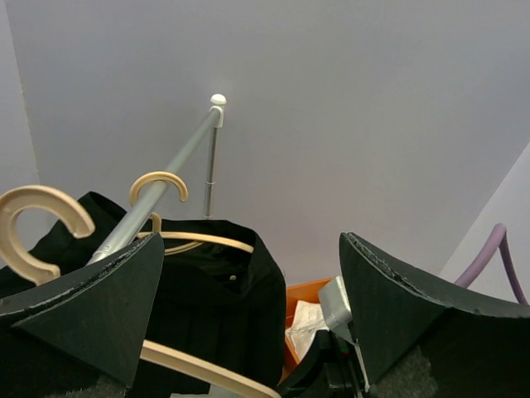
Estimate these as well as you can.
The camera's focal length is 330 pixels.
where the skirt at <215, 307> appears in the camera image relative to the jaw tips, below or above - Below.
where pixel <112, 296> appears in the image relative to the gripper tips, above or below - Below.
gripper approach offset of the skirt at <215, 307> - 4.0 inches.
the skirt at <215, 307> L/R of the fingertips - Left.
